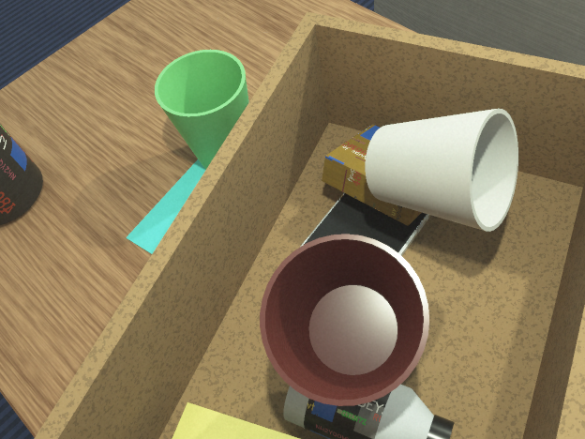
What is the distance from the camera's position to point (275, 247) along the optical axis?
19.21 inches

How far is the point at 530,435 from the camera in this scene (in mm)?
351

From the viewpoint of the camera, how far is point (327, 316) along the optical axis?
380 millimetres

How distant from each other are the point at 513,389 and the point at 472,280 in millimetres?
87

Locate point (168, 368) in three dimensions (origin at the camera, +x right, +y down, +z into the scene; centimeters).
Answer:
(-8.5, 10.2, 39.9)

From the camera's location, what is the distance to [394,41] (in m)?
0.434

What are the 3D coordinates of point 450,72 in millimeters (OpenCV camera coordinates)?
(122, -113, 434)

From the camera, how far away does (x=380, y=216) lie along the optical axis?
47.9cm

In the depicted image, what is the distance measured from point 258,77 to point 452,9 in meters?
0.528

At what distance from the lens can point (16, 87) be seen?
0.654m

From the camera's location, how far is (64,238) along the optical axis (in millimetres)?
532

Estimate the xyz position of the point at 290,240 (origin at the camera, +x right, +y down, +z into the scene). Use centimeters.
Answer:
(-0.2, 1.8, 48.9)

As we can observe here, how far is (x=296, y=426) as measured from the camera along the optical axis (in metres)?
0.407

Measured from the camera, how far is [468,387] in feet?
1.320

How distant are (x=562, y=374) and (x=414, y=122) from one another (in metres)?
0.182

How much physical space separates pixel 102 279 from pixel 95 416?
18.5 centimetres
